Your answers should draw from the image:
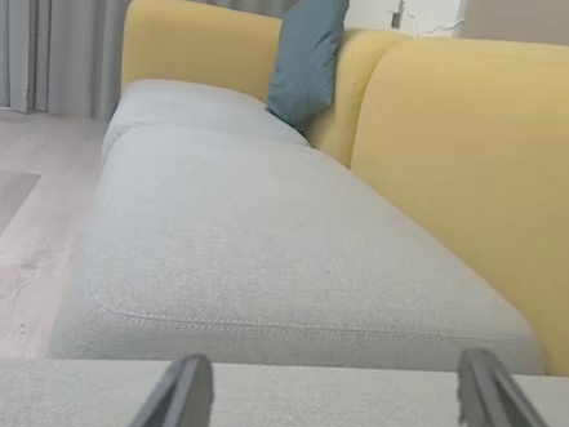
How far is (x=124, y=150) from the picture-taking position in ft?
4.402

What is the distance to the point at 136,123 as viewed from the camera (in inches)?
66.41

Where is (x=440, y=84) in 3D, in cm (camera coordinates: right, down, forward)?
(30.5, -24.8, 126.2)

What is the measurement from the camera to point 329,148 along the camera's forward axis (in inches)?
74.12

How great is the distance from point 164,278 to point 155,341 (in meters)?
0.081

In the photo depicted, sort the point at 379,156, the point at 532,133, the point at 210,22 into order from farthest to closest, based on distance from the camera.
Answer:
the point at 210,22 → the point at 379,156 → the point at 532,133

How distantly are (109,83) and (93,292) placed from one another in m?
3.192

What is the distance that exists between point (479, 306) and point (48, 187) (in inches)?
70.99

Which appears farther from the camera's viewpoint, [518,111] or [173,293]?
[518,111]

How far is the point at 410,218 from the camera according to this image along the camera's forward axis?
115.0 cm

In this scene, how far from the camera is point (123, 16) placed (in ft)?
11.822

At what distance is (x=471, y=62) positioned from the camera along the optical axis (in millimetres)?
1181

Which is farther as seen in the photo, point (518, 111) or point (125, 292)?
point (518, 111)

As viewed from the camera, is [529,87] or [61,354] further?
[529,87]

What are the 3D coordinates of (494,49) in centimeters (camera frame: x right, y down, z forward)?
(37.8, -29.1, 116.1)

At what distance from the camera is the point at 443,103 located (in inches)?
48.33

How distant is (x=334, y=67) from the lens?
1.902 metres

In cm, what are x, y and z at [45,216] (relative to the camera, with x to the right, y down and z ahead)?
(-70.4, 1.4, 194.2)

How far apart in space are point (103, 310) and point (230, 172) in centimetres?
54.3

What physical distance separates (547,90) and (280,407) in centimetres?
69.9

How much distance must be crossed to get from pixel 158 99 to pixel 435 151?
43.11 inches

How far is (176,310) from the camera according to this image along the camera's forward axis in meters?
0.637

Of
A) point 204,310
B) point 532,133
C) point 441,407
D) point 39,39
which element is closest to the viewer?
point 441,407
